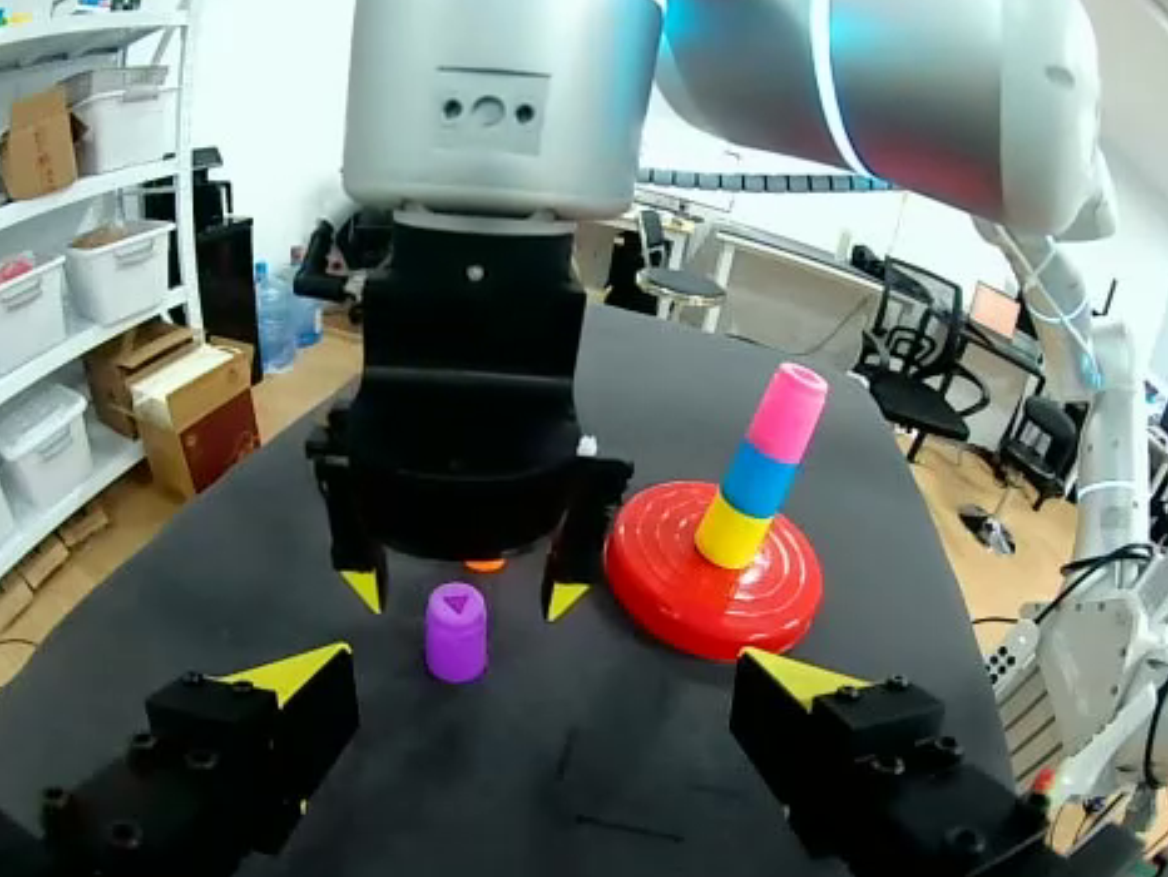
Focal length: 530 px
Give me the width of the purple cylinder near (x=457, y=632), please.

3.9 centimetres

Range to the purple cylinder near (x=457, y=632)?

29.1 centimetres

